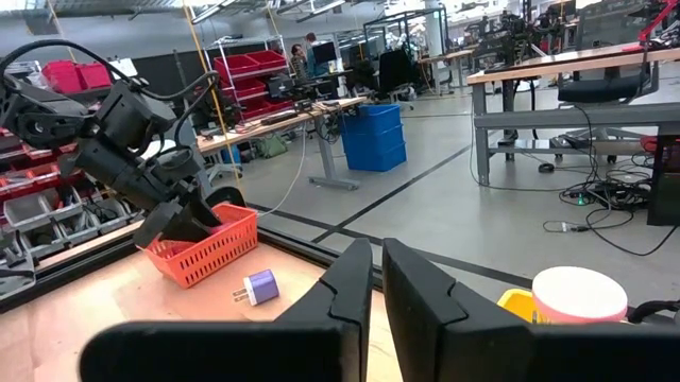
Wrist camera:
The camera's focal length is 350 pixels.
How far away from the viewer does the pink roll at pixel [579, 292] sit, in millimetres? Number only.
189

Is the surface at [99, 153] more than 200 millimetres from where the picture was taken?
yes

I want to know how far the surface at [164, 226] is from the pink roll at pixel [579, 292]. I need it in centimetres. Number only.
42.0

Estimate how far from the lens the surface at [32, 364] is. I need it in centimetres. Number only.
38.7

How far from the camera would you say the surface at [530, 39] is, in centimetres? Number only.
221.5

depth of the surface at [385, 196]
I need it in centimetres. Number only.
283.0

